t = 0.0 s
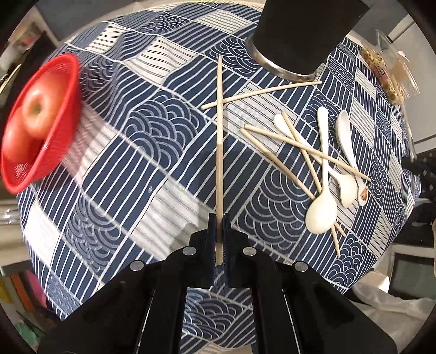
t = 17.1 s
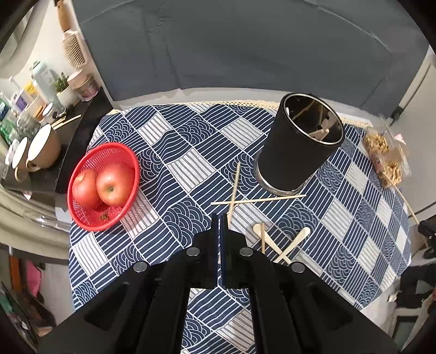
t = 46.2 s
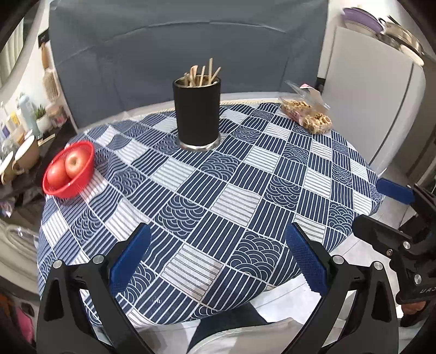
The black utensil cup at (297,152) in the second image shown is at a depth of 207 mm.
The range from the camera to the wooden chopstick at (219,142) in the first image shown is 145 mm.
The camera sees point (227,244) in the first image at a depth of 86 mm.
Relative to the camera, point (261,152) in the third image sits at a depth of 416 mm.
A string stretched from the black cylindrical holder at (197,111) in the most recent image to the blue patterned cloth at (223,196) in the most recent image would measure 182 mm.
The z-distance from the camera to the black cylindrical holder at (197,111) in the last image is 333 mm.
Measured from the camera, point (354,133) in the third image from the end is 187 mm away.
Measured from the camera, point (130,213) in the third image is 285 mm away.
